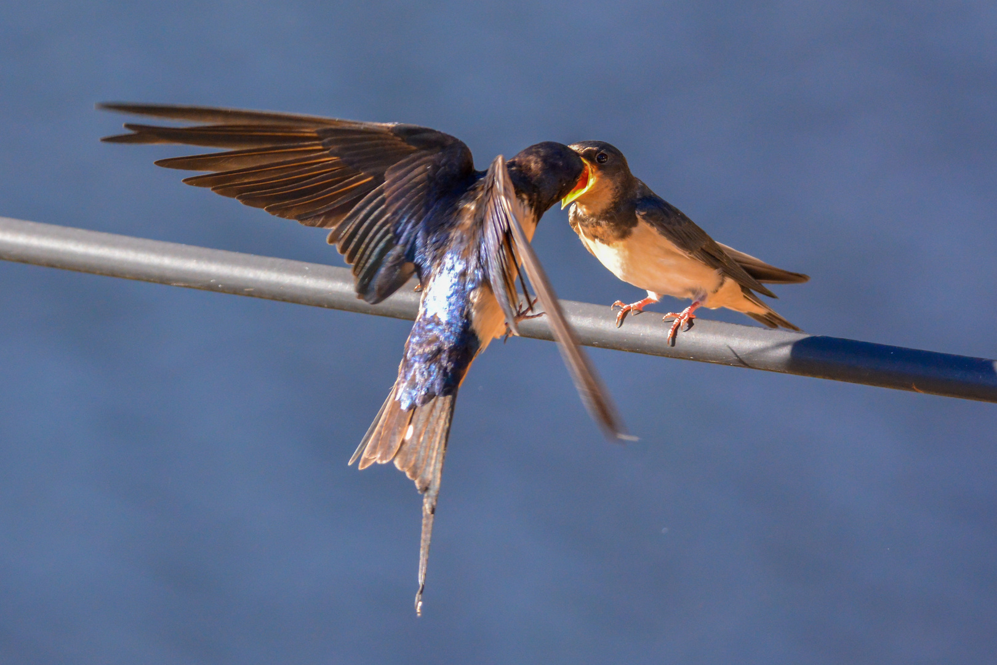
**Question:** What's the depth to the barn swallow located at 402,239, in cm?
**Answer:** 54.4

